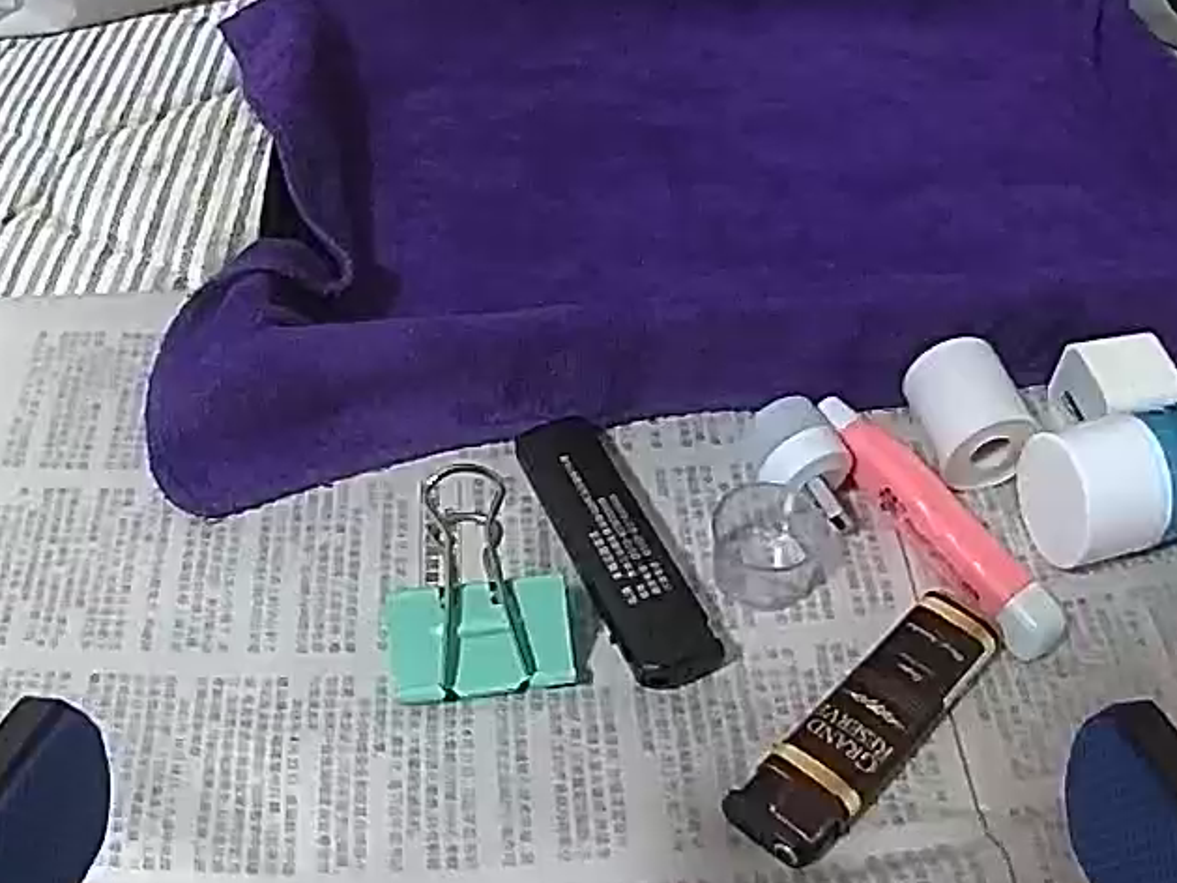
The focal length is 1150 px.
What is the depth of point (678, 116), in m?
0.41
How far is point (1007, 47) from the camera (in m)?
0.44
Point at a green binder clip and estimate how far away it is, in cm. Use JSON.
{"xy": [487, 636], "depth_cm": 25.7}
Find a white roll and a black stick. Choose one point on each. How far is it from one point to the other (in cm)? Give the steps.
White roll: at (964, 406), depth ≈ 28.8 cm
Black stick: at (618, 552), depth ≈ 27.3 cm
Difference in the image plane ≈ 9.7 cm
Depth difference = 28.8 - 27.3 = 1.5 cm
Distance = sqrt(difference in the image plane^2 + depth difference^2) = sqrt(9.7^2 + 1.5^2) = 9.8 cm
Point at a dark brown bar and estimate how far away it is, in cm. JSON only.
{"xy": [861, 730], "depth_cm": 23.8}
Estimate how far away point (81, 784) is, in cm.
10.0
